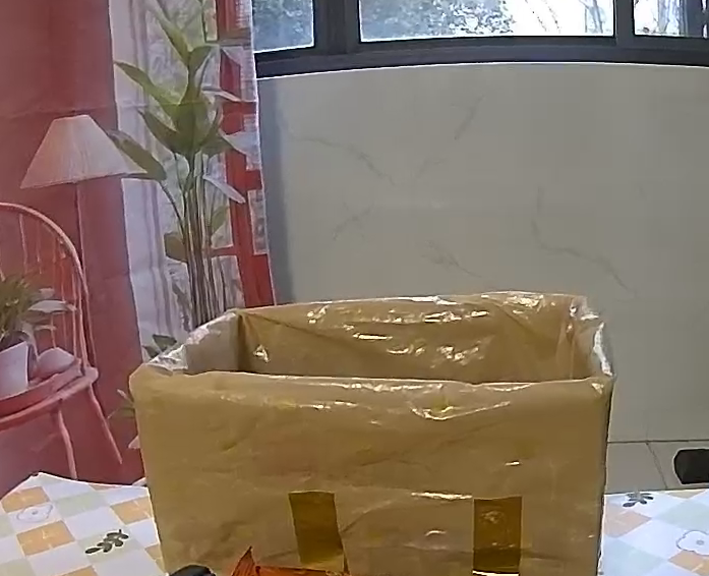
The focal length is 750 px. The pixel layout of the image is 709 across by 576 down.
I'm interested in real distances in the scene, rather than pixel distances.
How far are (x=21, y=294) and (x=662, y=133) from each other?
1.455m

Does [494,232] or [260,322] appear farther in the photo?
[494,232]

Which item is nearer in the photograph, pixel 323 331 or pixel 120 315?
pixel 323 331

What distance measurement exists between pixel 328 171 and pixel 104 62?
692 mm

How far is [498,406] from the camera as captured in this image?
1.336 ft

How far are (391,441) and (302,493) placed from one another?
68 millimetres

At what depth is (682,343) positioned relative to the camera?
1817 mm

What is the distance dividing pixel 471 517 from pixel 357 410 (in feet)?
0.305

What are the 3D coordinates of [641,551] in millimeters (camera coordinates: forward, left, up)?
(599, -247, -226)

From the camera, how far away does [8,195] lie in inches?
48.26

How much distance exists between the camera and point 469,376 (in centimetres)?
60.0

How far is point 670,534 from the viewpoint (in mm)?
618

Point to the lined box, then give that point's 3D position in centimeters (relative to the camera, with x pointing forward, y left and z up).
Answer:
[374,446], at (42.9, -1.1, -9.0)

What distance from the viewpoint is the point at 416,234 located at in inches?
74.34

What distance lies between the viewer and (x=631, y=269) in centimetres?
180.7

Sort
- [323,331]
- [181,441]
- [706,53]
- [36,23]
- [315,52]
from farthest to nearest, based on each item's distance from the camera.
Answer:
1. [315,52]
2. [706,53]
3. [36,23]
4. [323,331]
5. [181,441]

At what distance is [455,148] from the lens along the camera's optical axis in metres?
1.832

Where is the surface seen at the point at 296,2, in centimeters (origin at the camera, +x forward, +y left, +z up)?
(198.5, 17.3, 78.1)
